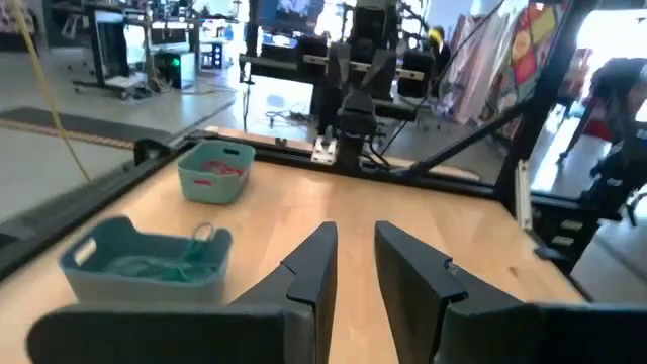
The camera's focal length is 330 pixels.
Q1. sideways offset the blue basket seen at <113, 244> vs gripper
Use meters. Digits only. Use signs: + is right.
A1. -0.259

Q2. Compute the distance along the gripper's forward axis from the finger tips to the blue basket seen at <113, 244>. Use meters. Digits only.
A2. 0.236

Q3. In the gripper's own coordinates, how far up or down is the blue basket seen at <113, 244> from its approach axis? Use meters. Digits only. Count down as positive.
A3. 0.138

